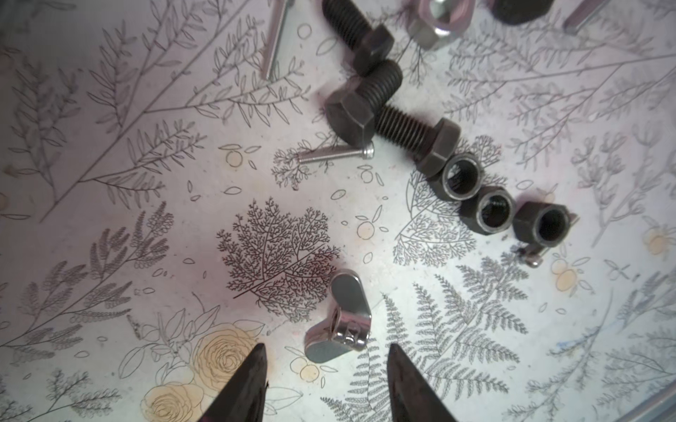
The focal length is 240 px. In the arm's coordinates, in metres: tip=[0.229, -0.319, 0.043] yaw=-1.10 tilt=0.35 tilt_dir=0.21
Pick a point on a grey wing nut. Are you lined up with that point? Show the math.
Grey wing nut: at (338, 320)
Spot straight below the gripper: (325, 313)
Gap right in the image ≈ 0.005 m
Gap up in the image ≈ 0.000 m
Image right, in the arm's axes = (cos(yaw), sin(yaw)) = (cos(-1.10), sin(-1.10)) = (0.454, -0.891)
Image up, in the arm's axes = (-sin(yaw), cos(yaw)) = (0.891, 0.454)
Move = gap right × image right + gap up × image up = 0.005 × (0.454, -0.891) + 0.000 × (0.891, 0.454) = (0.002, -0.004) m
Target = tip + move = (0.229, -0.319) + (0.002, -0.004) = (0.231, -0.323) m
Length of the move = √(0.002² + (-0.004)²) = 0.004 m
Lined up (within 0.02 m)? 0.004 < 0.02, so yes
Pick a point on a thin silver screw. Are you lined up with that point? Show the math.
Thin silver screw: at (336, 153)
Spot straight below the gripper: (325, 313)
Gap right in the image ≈ 0.005 m
Gap up in the image ≈ 0.076 m
Image right, in the arm's axes = (cos(yaw), sin(yaw)) = (cos(-1.10), sin(-1.10)) = (0.454, -0.891)
Image up, in the arm's axes = (-sin(yaw), cos(yaw)) = (0.891, 0.454)
Move = gap right × image right + gap up × image up = 0.005 × (0.454, -0.891) + 0.076 × (0.891, 0.454) = (0.070, 0.030) m
Target = tip + move = (0.229, -0.319) + (0.070, 0.030) = (0.299, -0.289) m
Length of the move = √(0.070² + 0.030²) = 0.076 m
Lined up (within 0.02 m)? 0.076 ≥ 0.02, so no
